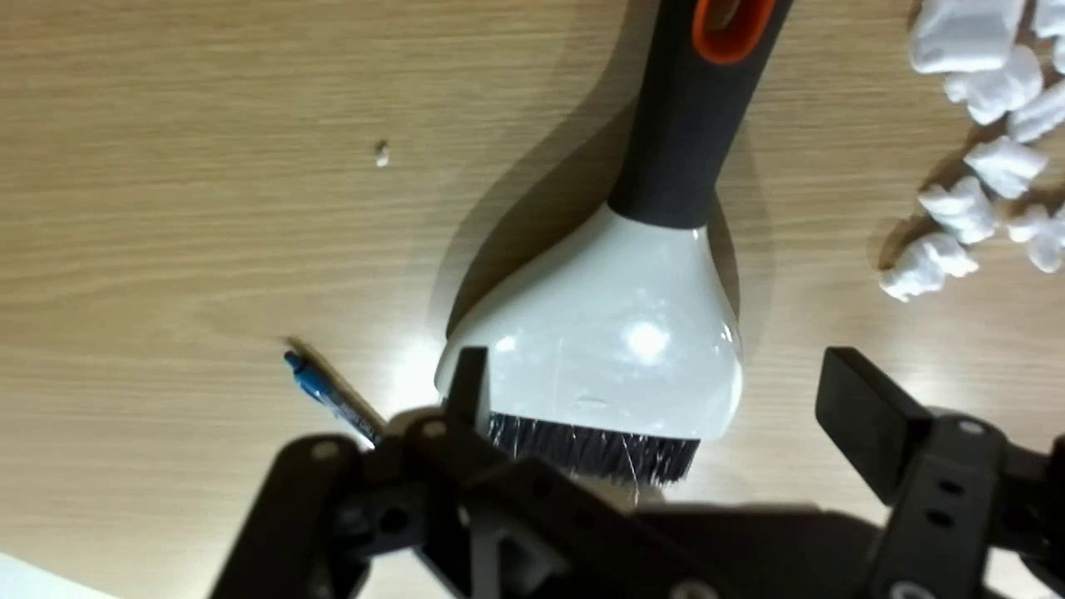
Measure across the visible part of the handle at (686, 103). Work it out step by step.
True size ≈ 3.2 cm
Opposite edges: (641, 91), (741, 118)
Apparent size = √((741 − 641)² + (118 − 91)²) = 104 px
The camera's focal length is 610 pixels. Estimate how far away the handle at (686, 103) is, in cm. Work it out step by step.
Distance = focal length × true size / apparent size = 610 × 3.2 / 104 = 18.8 cm
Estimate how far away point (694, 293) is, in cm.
23.2
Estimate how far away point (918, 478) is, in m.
0.09
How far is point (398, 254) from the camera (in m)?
0.27
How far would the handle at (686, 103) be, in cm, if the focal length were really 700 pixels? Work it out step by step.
Distance = focal length × true size / apparent size = 700 × 3.2 / 104 = 21.5 cm
